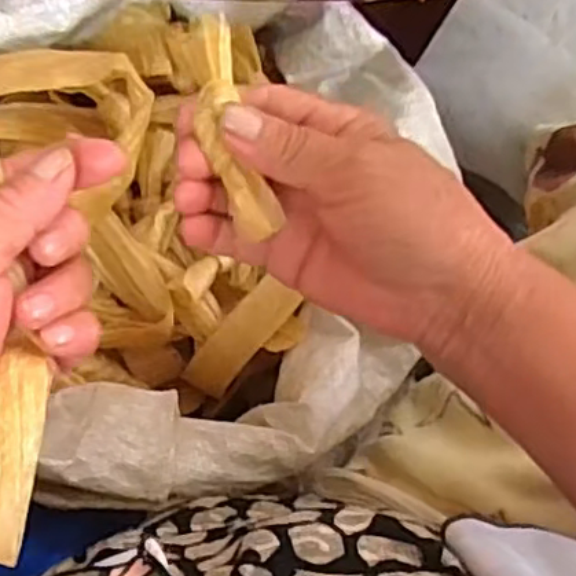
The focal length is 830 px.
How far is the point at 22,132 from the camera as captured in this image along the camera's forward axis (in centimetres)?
45.2

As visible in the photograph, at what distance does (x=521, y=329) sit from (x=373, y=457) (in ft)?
0.573

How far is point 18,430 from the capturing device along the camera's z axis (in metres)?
0.263

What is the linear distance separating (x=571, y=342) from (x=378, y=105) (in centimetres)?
19.9

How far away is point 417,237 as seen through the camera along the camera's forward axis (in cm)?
31.2

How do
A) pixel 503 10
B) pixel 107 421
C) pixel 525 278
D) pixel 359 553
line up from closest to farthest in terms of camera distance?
pixel 359 553
pixel 525 278
pixel 107 421
pixel 503 10

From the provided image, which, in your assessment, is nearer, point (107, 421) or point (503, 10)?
point (107, 421)

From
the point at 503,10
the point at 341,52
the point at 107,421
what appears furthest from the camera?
the point at 503,10

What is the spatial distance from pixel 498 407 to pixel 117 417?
0.528 ft

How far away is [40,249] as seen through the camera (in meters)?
0.283

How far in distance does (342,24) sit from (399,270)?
0.200 meters

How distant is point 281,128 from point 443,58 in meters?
0.427

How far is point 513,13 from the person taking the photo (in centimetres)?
66.7

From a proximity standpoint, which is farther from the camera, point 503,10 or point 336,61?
point 503,10

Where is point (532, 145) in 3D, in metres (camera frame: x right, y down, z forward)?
(0.168, -0.097, 0.605)

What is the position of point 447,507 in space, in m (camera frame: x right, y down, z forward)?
(0.079, 0.109, 0.408)

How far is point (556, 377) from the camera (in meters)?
0.307

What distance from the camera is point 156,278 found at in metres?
0.438

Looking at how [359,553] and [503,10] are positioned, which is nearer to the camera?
[359,553]

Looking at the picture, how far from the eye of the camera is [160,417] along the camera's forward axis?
0.367 meters

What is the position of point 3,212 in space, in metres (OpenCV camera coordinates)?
(-0.092, -0.024, 0.266)

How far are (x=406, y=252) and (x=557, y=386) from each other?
7.3 centimetres

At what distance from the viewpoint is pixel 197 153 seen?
32.0 cm
